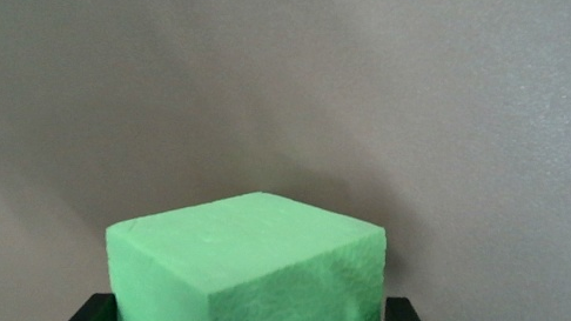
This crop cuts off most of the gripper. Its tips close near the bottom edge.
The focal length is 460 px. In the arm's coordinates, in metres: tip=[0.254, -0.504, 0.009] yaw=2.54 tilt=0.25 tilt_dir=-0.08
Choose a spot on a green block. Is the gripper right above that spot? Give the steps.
Green block: at (249, 294)
Where the gripper would land: (264, 294)
Error right in the image ≈ 0.013 m, after correcting for the viewing angle (in raw pixels, the point is left of the landing spot)
Error up in the image ≈ 0.037 m
Image right, in the arm's axes = (cos(yaw), sin(yaw)) = (cos(2.54), sin(2.54)) = (-0.824, 0.566)
Image up, in the arm's axes = (-sin(yaw), cos(yaw)) = (-0.566, -0.824)
Move = error right · image right + error up · image up = 0.013 · (-0.824, 0.566) + 0.037 · (-0.566, -0.824) = (-0.032, -0.023) m
Target = tip + move = (0.254, -0.504) + (-0.032, -0.023) = (0.222, -0.527) m
Distance to move = √((-0.032)² + (-0.023)²) = 0.039 m
Lined up (within 0.02 m)? 0.039 ≥ 0.02, so no
